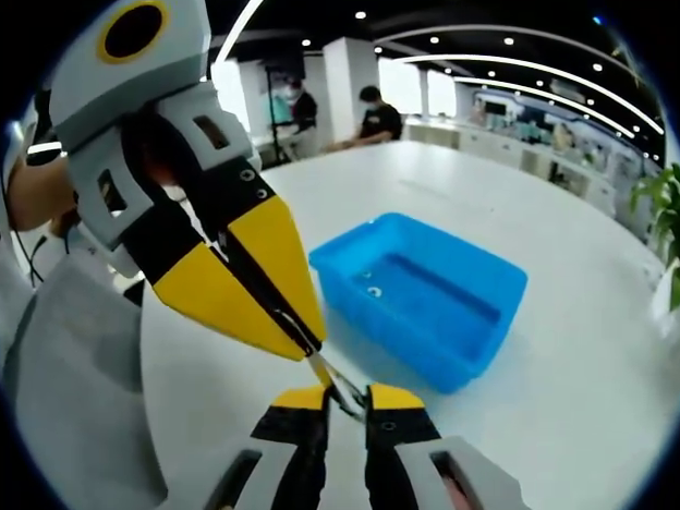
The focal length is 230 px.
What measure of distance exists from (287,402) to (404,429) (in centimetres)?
4.6

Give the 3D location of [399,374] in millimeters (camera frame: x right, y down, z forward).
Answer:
(47, 94, 161)

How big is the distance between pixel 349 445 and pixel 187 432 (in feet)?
0.45

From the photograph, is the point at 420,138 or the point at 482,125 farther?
the point at 482,125

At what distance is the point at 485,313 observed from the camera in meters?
0.19

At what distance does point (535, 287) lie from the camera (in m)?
0.21

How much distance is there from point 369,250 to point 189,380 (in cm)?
23.7

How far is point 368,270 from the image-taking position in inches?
10.35

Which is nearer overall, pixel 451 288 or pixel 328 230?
pixel 451 288

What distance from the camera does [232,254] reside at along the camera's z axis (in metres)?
0.07

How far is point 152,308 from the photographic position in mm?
244

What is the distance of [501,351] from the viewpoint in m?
0.16

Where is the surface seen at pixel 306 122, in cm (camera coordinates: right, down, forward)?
(-35.1, -138.3, 211.5)

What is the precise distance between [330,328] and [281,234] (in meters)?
0.15

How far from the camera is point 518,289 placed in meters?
0.16

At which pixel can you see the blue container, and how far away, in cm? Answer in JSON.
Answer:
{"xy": [432, 291], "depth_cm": 22.7}

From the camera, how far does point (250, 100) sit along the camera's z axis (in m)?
3.04

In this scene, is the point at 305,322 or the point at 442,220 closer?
the point at 305,322
